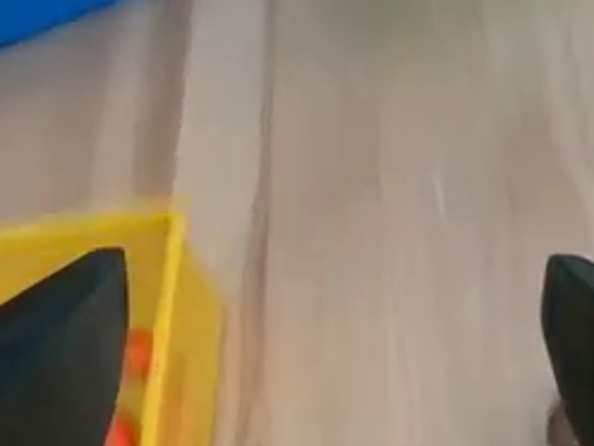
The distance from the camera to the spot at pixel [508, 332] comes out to 9.9 in.
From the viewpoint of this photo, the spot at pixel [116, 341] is 3.9 in away.
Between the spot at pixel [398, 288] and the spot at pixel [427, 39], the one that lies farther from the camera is the spot at pixel [427, 39].
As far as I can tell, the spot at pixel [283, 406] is 10.7 in from the camera.
